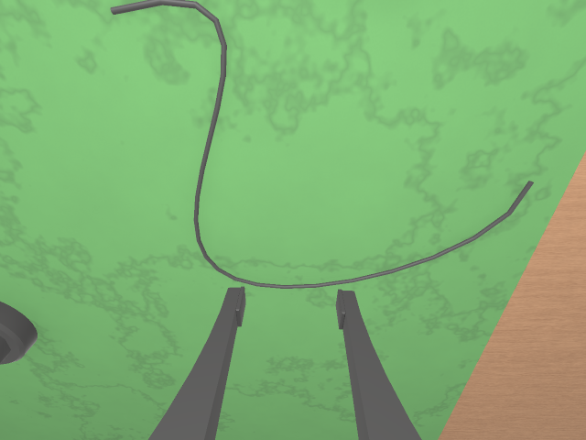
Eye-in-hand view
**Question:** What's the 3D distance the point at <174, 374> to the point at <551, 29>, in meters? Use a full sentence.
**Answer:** Measured in 3D, the distance from the point at <174, 374> to the point at <551, 29> is 0.442 m.

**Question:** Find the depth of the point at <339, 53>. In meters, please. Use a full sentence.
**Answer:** The point at <339, 53> has a depth from the camera of 0.164 m.

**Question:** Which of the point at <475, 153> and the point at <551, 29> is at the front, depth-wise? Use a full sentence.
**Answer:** Between the point at <475, 153> and the point at <551, 29>, the one more in the foreground is the point at <551, 29>.

